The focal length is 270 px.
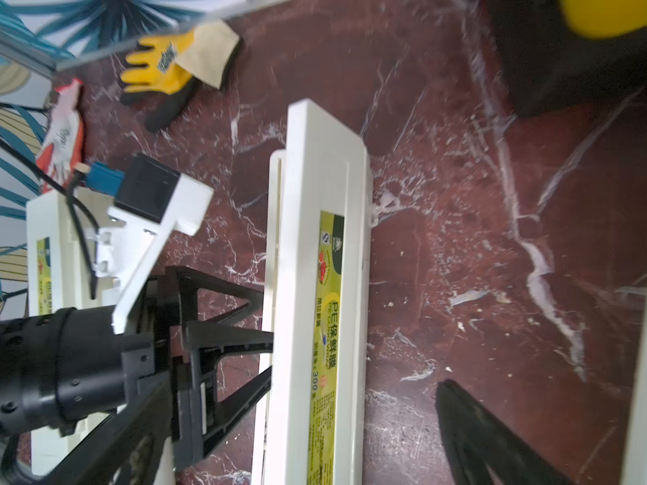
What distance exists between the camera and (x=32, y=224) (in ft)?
1.15

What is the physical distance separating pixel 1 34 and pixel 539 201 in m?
0.90

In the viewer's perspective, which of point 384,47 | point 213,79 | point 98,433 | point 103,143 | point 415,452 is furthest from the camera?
point 103,143

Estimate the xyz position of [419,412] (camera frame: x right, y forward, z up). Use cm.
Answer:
(9.3, 28.0, -15.6)

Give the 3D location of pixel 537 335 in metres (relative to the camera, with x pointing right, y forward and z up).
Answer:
(0.187, 0.257, -0.076)

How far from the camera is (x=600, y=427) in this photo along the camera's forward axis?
24.2 cm

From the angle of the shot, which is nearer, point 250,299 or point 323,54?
point 250,299

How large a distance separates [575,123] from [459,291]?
17.1 cm

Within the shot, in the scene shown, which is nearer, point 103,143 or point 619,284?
point 619,284

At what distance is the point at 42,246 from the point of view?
34.2cm

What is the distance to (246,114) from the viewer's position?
1.193 ft

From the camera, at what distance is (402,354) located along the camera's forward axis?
28.7 cm

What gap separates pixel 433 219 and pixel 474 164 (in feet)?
0.20

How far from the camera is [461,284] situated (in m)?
0.28

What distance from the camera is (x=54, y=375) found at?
128 millimetres

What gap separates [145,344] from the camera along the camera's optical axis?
0.13 metres

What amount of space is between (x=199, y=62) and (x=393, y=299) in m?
0.37

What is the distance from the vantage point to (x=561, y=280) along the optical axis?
255 millimetres

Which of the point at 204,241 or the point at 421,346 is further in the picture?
the point at 204,241

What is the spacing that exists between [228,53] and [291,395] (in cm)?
39.7

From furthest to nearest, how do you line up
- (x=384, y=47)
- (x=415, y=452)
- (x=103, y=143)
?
1. (x=103, y=143)
2. (x=384, y=47)
3. (x=415, y=452)

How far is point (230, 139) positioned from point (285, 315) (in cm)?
29.9

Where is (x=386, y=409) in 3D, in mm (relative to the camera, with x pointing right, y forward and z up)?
(63, 289, -161)
